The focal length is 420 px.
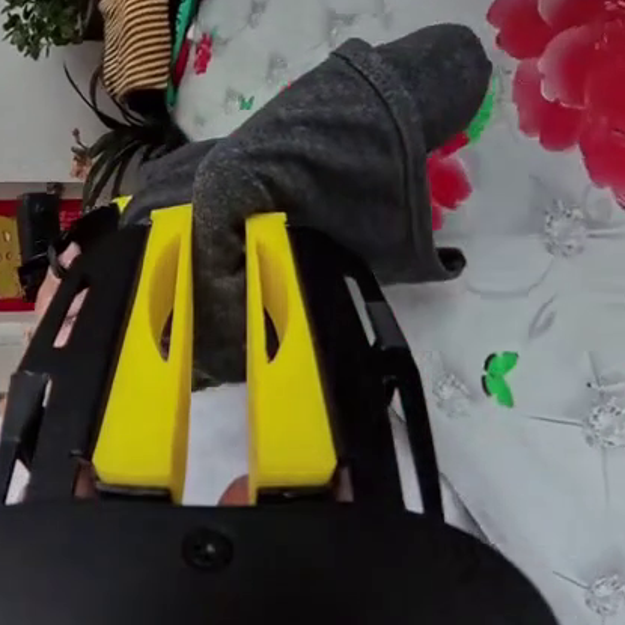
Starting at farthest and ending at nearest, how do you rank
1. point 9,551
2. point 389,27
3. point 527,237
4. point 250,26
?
point 250,26, point 389,27, point 527,237, point 9,551

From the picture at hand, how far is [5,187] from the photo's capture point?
5.612 feet

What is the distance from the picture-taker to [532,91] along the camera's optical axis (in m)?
0.277

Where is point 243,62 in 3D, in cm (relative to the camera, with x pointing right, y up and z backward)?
(-9.7, 40.2, -59.9)

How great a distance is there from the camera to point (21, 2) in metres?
0.805

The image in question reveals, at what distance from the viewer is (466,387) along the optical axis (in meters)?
0.359

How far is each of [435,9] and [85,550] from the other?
0.433 metres

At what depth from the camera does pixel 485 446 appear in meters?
0.346

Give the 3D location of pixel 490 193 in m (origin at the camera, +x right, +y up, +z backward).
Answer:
(0.147, 0.088, -0.327)

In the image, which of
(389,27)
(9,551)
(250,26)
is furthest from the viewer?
(250,26)

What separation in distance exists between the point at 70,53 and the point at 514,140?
5.437 ft

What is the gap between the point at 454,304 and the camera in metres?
0.362

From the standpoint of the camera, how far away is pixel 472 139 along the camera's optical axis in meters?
0.328

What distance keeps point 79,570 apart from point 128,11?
934 millimetres

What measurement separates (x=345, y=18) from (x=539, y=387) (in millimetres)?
418

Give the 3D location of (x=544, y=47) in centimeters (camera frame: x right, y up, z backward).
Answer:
(18.8, 17.9, -25.9)

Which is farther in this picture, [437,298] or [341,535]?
[437,298]

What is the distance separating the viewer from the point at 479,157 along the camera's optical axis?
1.076 feet

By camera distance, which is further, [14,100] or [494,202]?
[14,100]

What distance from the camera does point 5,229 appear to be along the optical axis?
1.866m

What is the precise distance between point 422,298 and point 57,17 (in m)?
1.222

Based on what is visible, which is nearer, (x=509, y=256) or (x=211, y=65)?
(x=509, y=256)

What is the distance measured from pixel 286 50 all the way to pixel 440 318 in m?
0.404
